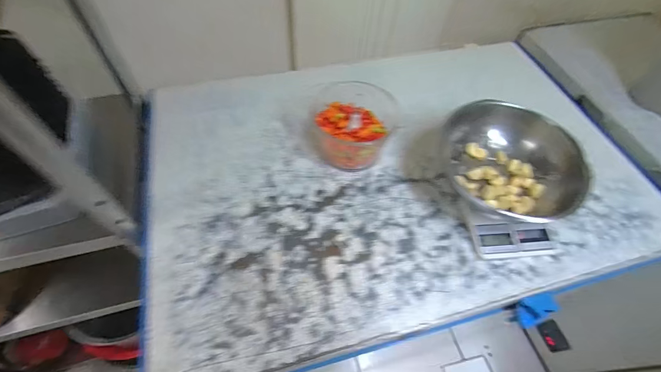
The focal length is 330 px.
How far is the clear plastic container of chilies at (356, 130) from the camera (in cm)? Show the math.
Opposite edges: (307, 124), (398, 124)
Real size ≈ 19.5 cm
Size in pixels = 398 − 307 = 91 px
Depth = focal length × real size / size in pixels = 330 × 19.5 / 91 = 70.7 cm
